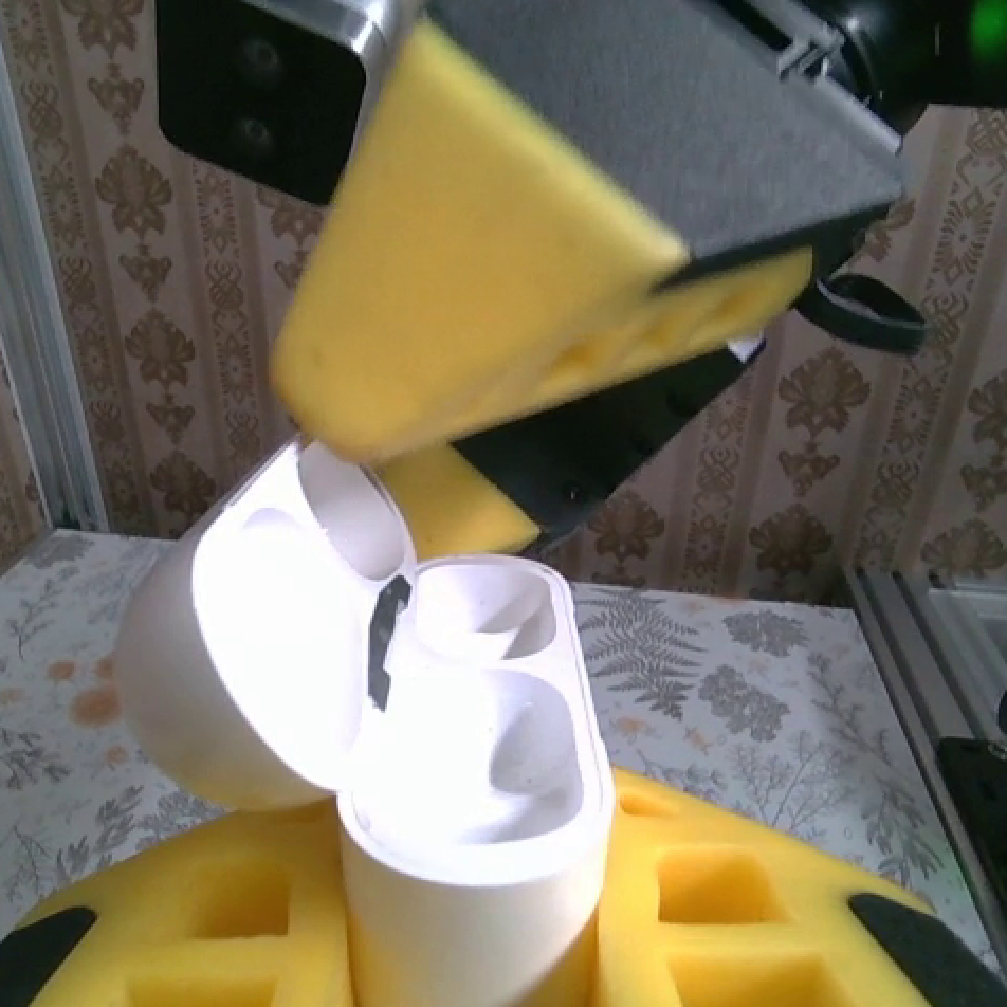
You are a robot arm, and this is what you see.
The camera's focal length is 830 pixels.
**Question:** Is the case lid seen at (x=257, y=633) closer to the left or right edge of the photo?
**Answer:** left

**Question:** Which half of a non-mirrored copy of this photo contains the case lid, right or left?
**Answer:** left

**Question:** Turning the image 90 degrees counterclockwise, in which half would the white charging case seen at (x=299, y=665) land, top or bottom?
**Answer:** bottom

